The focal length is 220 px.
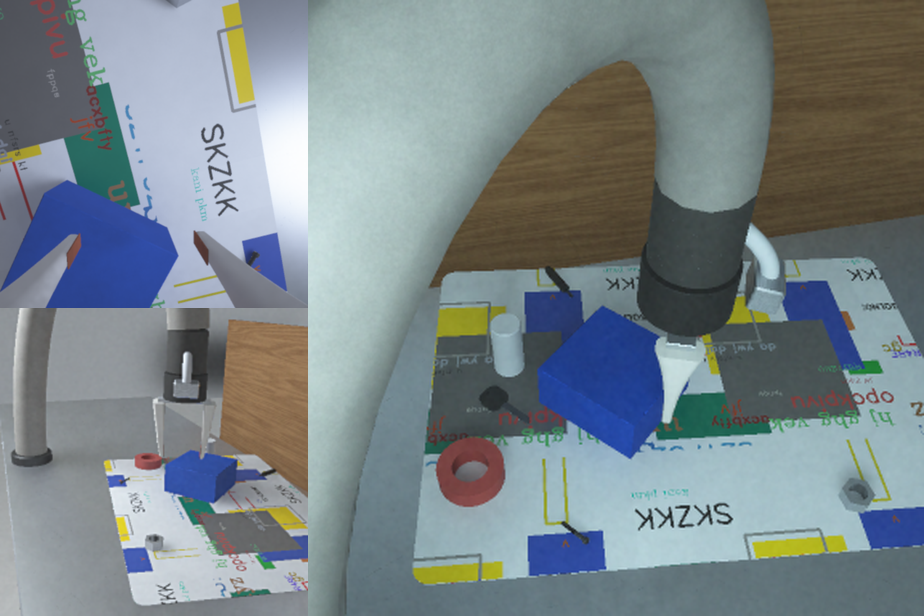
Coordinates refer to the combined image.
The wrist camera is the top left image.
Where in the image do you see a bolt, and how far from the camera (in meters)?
(253,257), 0.211 meters

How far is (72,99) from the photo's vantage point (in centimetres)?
19.2

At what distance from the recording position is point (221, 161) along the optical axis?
0.682 ft

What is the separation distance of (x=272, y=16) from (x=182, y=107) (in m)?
0.11

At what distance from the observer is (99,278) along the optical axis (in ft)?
0.48

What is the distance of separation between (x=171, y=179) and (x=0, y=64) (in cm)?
17.9

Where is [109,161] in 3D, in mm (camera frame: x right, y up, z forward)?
(-41, -7, 198)

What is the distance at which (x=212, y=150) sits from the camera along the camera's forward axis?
207mm

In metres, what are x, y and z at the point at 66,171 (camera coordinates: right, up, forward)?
(-0.080, -0.017, 0.195)

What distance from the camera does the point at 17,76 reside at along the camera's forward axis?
7.34 inches

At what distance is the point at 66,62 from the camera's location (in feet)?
0.62

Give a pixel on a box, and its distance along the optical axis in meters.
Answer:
(97, 274), 0.147 meters

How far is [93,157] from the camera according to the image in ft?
0.64

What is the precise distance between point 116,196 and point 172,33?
15.0 cm

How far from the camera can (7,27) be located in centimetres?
18.4
